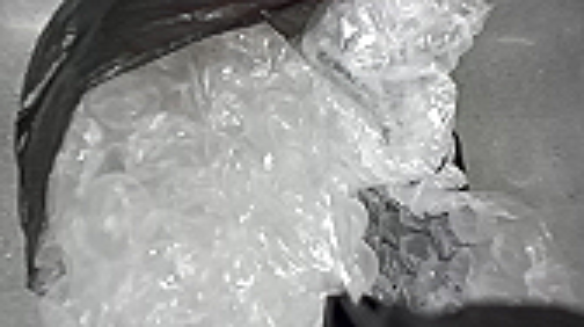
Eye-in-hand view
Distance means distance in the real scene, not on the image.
Q: Report the point-to-point distance between pixel (540, 113) and pixel (568, 26). Reply in plain English.
A: My estimate is 0.41 m.
Q: Checking: how far is pixel (568, 26) from my camera right now? Reply in plain English.
A: About 1.30 m from the camera.
Q: What is the distance between the camera and pixel (564, 95)? Reply in plain English.
A: I'd estimate 1.30 m.
Q: how far away is pixel (564, 95) from pixel (516, 85)
Reply in plain English.
A: Estimated: 0.31 m.
